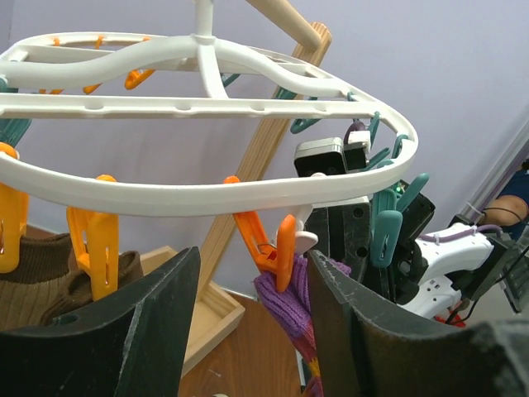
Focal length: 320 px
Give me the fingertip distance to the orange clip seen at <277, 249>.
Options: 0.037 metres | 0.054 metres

0.037 metres

